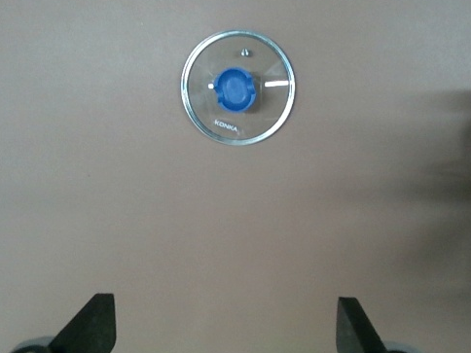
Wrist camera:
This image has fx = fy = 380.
> how far do I still have to push forward to be even with the lid at <238, 88>
In inches, please. Tell me briefly.
Around 14.8 inches to go.
